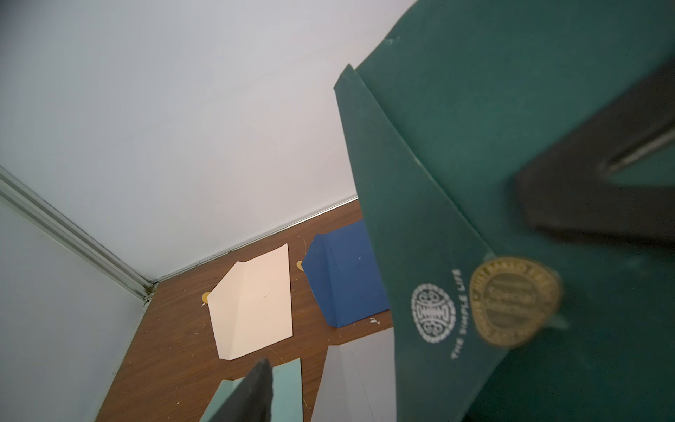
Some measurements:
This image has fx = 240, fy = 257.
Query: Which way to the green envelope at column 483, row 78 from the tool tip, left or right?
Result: Right.
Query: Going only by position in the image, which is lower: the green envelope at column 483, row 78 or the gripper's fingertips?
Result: The gripper's fingertips.
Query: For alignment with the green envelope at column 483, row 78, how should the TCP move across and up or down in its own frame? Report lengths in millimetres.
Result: Right 45 millimetres and up 94 millimetres.
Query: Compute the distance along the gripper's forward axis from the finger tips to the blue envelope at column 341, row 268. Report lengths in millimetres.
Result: 297 millimetres.
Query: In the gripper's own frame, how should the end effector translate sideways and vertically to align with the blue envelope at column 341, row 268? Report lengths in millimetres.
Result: Right 6 millimetres and down 170 millimetres.
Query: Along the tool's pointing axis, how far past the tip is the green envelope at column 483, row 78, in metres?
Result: 0.023 metres.
